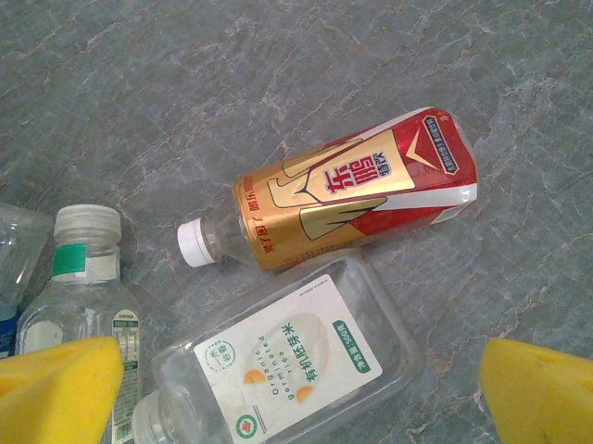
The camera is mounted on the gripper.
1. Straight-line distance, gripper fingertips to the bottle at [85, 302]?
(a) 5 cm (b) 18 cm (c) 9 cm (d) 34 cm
b
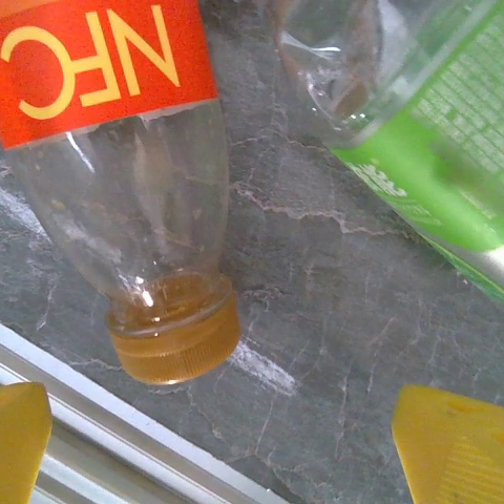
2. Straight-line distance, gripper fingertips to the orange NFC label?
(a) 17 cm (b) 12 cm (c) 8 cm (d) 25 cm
c
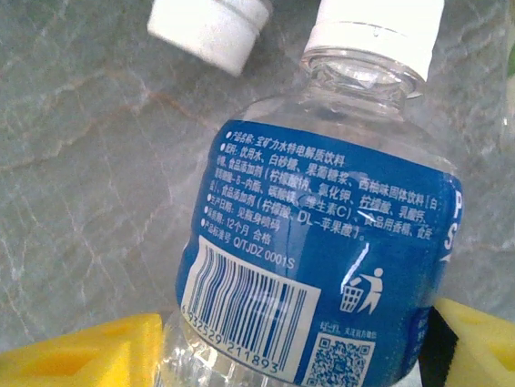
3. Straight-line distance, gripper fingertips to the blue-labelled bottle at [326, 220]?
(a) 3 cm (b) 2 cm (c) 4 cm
c
